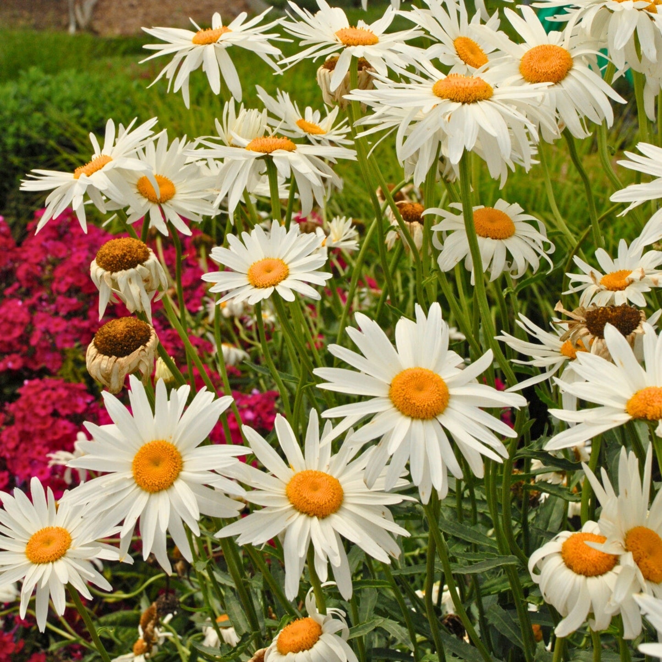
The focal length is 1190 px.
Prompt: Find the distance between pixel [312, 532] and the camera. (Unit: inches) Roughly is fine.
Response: 23 inches

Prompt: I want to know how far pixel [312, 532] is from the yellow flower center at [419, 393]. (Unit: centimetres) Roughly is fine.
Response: 9 centimetres

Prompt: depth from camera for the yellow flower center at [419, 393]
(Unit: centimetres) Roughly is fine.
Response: 56 centimetres

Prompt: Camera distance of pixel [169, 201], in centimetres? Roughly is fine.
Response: 75 centimetres

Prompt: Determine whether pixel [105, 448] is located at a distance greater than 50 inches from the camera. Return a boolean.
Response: false

